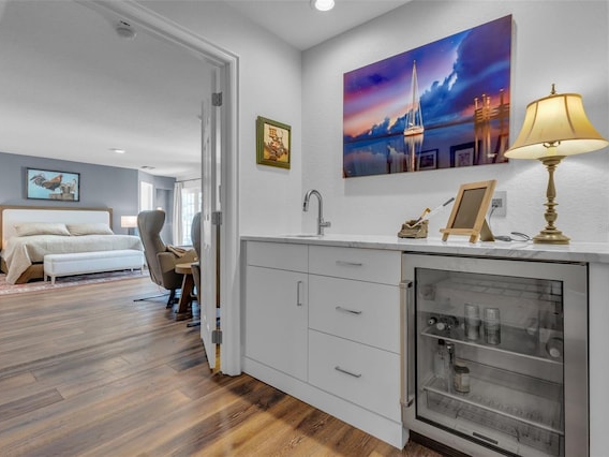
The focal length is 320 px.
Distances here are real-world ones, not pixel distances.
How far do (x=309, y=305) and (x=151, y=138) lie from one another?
15.2ft

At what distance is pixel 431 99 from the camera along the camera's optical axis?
6.38 ft

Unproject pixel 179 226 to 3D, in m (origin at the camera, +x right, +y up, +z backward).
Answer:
(-3.58, 0.05, -9.14)

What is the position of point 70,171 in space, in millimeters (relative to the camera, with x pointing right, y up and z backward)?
(-5105, 1249, -6859)

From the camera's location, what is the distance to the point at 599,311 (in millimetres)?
1047

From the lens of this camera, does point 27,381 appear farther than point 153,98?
No

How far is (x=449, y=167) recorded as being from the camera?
189cm

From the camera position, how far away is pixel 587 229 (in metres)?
1.52

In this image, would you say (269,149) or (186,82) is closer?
(269,149)

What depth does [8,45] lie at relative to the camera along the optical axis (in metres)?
2.43

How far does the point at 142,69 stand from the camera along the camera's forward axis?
2.90 metres

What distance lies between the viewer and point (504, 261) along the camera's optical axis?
1.20 m

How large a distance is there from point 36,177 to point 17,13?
5689 mm

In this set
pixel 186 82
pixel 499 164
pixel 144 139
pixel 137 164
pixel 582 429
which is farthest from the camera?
pixel 137 164

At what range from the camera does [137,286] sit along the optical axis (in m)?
4.83

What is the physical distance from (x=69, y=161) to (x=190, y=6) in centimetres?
675

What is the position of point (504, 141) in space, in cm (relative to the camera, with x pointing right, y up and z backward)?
(103, 45, -171)

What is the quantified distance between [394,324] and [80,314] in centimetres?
341

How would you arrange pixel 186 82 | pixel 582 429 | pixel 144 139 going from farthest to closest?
1. pixel 144 139
2. pixel 186 82
3. pixel 582 429

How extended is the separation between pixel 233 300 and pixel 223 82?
4.62 ft

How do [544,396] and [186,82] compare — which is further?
[186,82]

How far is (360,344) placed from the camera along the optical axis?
156cm

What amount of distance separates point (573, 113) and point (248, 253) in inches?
67.9
